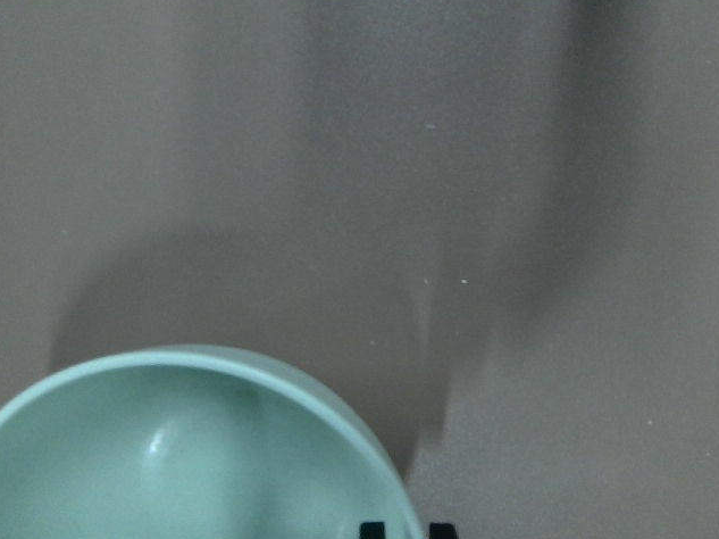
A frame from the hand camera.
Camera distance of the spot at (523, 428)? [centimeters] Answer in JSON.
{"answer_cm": 18.4}

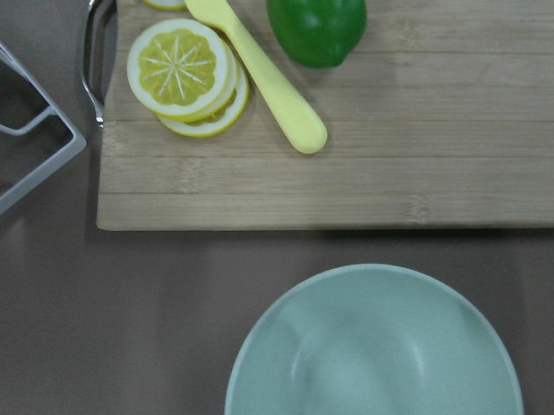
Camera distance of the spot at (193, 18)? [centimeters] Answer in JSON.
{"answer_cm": 25.1}

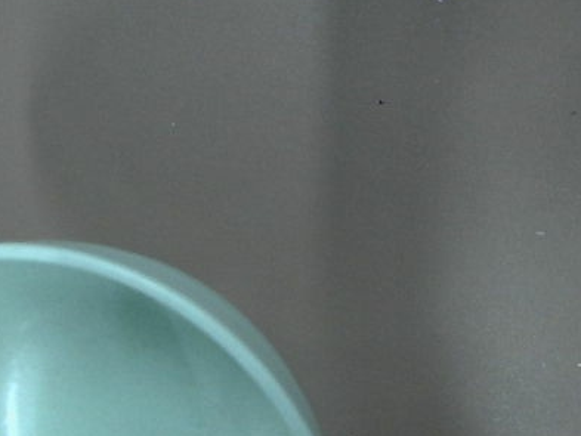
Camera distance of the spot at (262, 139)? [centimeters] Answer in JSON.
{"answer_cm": 27.2}

